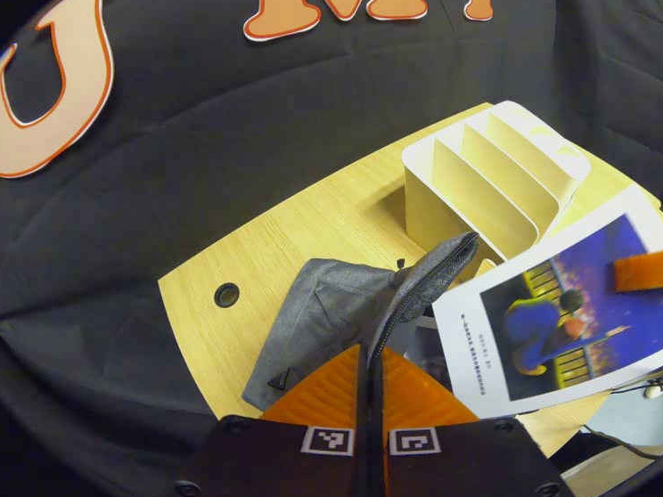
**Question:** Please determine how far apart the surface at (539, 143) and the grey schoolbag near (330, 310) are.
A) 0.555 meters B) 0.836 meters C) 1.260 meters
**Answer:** A) 0.555 meters

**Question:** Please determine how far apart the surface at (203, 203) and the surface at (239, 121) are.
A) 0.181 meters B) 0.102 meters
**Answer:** A) 0.181 meters

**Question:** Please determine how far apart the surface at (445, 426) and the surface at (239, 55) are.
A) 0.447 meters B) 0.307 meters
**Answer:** A) 0.447 meters

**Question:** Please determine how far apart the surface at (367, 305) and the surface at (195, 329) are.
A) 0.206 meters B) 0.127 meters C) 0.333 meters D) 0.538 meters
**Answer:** C) 0.333 meters

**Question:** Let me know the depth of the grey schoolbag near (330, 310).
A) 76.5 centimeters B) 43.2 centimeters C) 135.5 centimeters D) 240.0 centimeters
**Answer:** B) 43.2 centimeters

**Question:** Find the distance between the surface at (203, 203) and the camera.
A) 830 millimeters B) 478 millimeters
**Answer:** B) 478 millimeters

